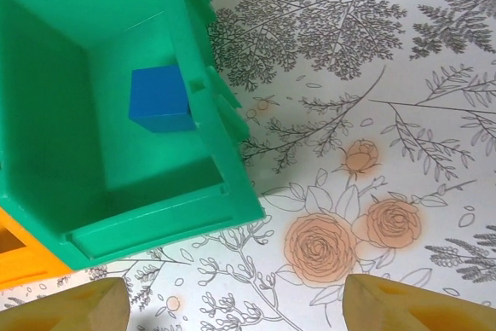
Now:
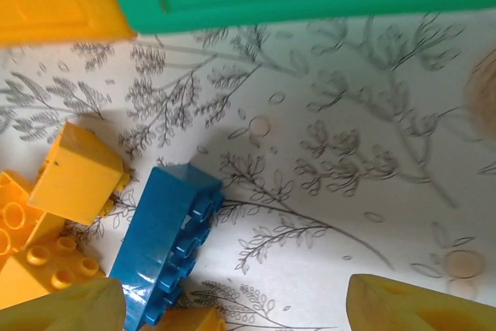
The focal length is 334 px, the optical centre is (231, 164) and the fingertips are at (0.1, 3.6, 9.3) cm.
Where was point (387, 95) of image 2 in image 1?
[242, 266]
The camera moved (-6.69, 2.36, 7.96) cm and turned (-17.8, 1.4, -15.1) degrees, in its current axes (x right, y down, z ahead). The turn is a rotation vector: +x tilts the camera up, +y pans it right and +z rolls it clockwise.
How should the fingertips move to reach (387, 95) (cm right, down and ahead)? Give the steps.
Same point in image 1: (242, 266)
Lens distortion: small
Corrected for the turn = (242, 266) rotated by (17.8, -1.4, 15.1) degrees = (221, 159)
Shift in x = 221 − 387 = -166 px
Pixels from centre = 221 − 231 = -10 px
Depth = (focal length × move right − pixels from centre × move ahead) ÷ shift = (334 × (-6.69) − (-10) × 7.96) ÷ (-166) = (-2234.46 − (-79.6)) ÷ (-166) = -2154.86 ÷ (-166) = 13.0 cm
Right of the camera = (x − centre x) × depth ÷ focal length = (387 − 231) × 13.0 ÷ 334 = 6.1 cm
Down from the camera = (y − centre y) × depth ÷ focal length = (95 − 164) × 13.0 ÷ 334 = -2.7 cm
Offset = (right, down, depth) − fingertips = (6.1, -2.7, 13.0) − (0.1, 3.6, 9.3) = (6.0, -6.3, 3.7) cm
Between the fingers? no
